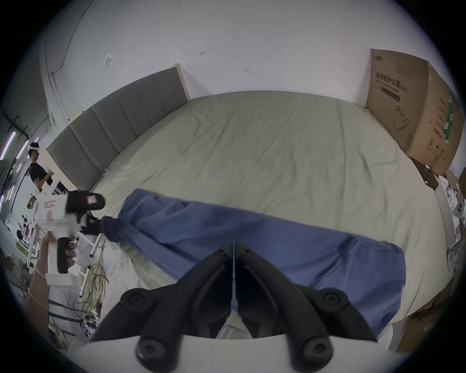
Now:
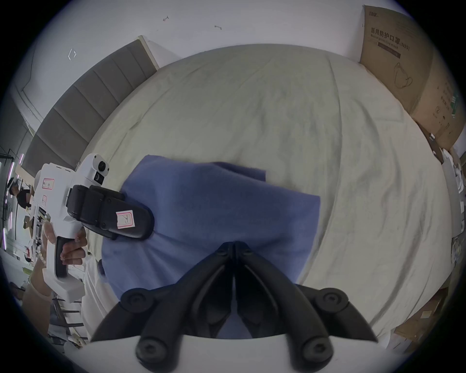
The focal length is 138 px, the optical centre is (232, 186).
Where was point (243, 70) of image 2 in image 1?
[274, 121]
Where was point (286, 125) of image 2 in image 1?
[309, 174]
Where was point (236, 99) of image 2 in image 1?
[273, 150]
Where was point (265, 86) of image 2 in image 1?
[293, 140]
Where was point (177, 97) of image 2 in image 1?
[221, 136]
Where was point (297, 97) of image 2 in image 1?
[316, 152]
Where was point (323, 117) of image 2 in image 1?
[333, 168]
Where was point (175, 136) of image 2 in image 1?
[228, 171]
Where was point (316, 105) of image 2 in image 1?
[329, 158]
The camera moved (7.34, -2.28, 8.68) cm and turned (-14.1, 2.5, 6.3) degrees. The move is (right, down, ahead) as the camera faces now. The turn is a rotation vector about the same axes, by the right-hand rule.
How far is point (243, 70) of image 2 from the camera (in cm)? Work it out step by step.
In image 1: (274, 121)
Lens distortion: too large to triangulate
Depth ≈ 31.4 cm
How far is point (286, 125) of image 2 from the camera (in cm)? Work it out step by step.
In image 1: (309, 174)
Lens distortion: too large to triangulate
Depth ≈ 19.0 cm
